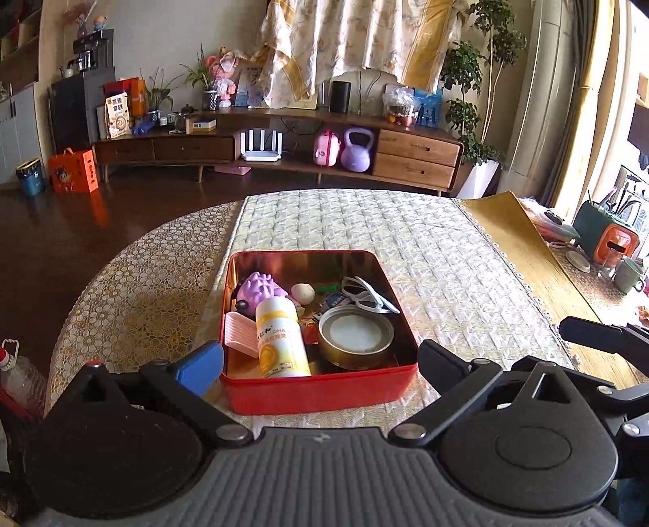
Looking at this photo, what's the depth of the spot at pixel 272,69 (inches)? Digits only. 60
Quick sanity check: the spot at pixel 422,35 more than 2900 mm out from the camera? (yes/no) No.
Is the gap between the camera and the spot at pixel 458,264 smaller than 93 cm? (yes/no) Yes.
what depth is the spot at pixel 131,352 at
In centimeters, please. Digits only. 30
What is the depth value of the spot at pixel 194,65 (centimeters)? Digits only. 159
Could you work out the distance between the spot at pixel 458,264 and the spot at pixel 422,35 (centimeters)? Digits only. 171
